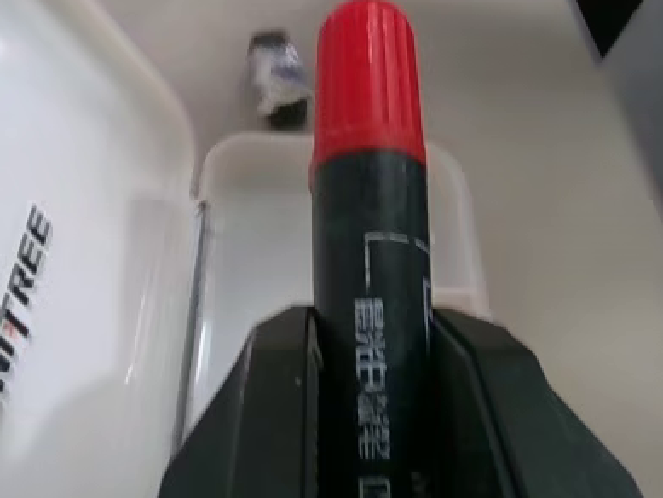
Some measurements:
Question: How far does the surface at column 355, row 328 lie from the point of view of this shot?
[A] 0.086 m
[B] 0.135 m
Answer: A

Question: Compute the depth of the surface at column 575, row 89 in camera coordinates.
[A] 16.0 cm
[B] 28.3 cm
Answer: B

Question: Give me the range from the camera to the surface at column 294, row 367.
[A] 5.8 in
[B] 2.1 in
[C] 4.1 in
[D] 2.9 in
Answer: D

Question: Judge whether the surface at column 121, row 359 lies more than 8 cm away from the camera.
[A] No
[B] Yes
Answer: B

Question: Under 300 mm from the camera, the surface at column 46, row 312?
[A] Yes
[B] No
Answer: A

